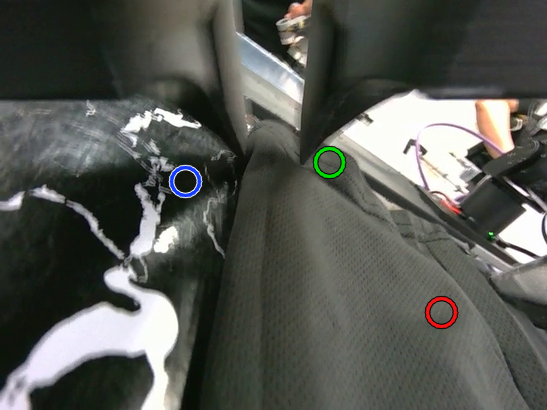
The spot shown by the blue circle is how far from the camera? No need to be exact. 4 inches.
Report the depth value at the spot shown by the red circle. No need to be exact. 4 inches.
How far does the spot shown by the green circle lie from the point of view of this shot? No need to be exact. 6 inches.
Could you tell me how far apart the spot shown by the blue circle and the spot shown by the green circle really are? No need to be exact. 3 inches.
